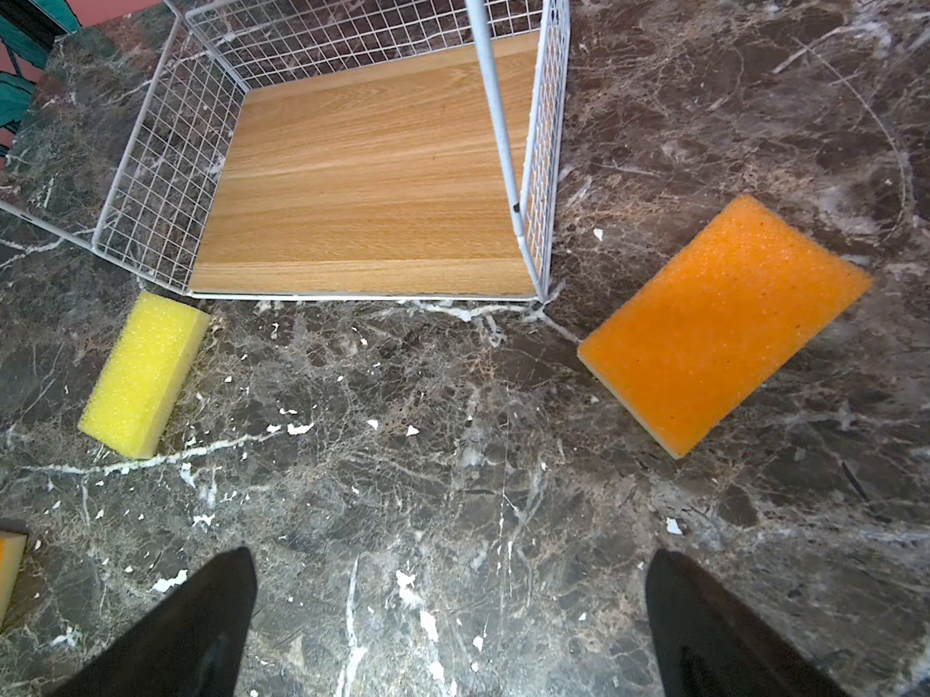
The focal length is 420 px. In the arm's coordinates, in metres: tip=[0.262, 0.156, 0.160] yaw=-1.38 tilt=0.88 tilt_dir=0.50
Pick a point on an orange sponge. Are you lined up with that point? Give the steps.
Orange sponge: at (748, 293)
Going straight down, the gripper lands at: (537, 532)
Gap right in the image ≈ 0.116 m
Gap up in the image ≈ 0.104 m
Image right, in the arm's axes = (cos(yaw), sin(yaw)) = (cos(-1.38), sin(-1.38)) = (0.190, -0.982)
Image up, in the arm's axes = (-sin(yaw), cos(yaw)) = (0.982, 0.190)
Move = gap right · image right + gap up · image up = 0.116 · (0.190, -0.982) + 0.104 · (0.982, 0.190) = (0.124, -0.094) m
Target = tip + move = (0.262, 0.156) + (0.124, -0.094) = (0.386, 0.062) m
Length of the move = √(0.124² + (-0.094)²) = 0.156 m
Lined up (within 0.02 m)? 0.156 ≥ 0.02, so no
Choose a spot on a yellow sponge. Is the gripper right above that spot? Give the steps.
Yellow sponge: at (125, 418)
Going straight down, the gripper lands at: (537, 532)
Gap right in the image ≈ -0.308 m
Gap up in the image ≈ 0.074 m
Image right, in the arm's axes = (cos(yaw), sin(yaw)) = (cos(-1.38), sin(-1.38)) = (0.190, -0.982)
Image up, in the arm's axes = (-sin(yaw), cos(yaw)) = (0.982, 0.190)
Move = gap right · image right + gap up · image up = -0.308 · (0.190, -0.982) + 0.074 · (0.982, 0.190) = (0.014, 0.317) m
Target = tip + move = (0.262, 0.156) + (0.014, 0.317) = (0.276, 0.473) m
Length of the move = √(0.014² + 0.317²) = 0.317 m
Lined up (within 0.02 m)? 0.317 ≥ 0.02, so no
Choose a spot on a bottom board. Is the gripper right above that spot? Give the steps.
Bottom board: at (362, 202)
Going straight down, the gripper lands at: (537, 532)
Gap right in the image ≈ -0.109 m
Gap up in the image ≈ 0.211 m
Image right, in the arm's axes = (cos(yaw), sin(yaw)) = (cos(-1.38), sin(-1.38)) = (0.190, -0.982)
Image up, in the arm's axes = (-sin(yaw), cos(yaw)) = (0.982, 0.190)
Move = gap right · image right + gap up · image up = -0.109 · (0.190, -0.982) + 0.211 · (0.982, 0.190) = (0.186, 0.147) m
Target = tip + move = (0.262, 0.156) + (0.186, 0.147) = (0.448, 0.303) m
Length of the move = √(0.186² + 0.147²) = 0.237 m
Lined up (within 0.02 m)? 0.237 ≥ 0.02, so no
